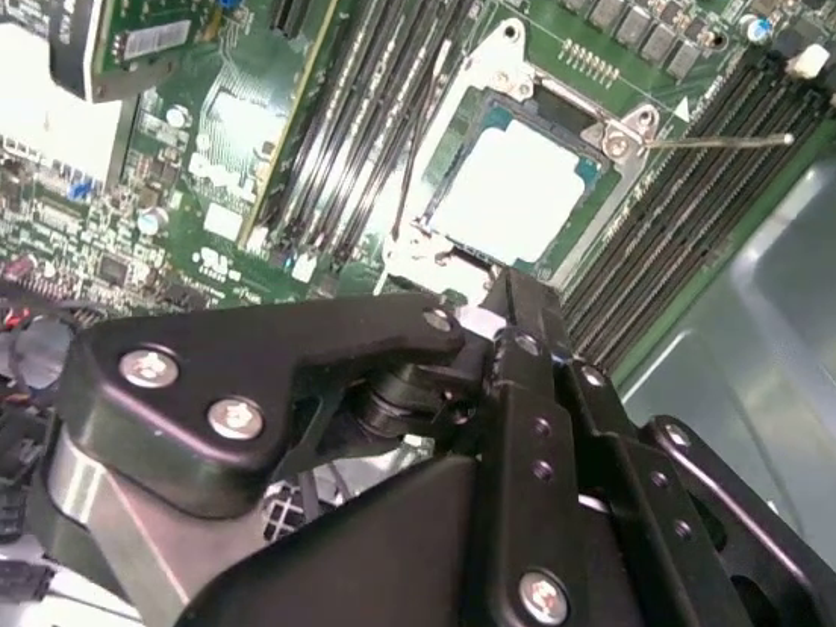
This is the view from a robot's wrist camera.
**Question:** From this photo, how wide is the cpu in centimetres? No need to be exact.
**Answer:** 4 cm

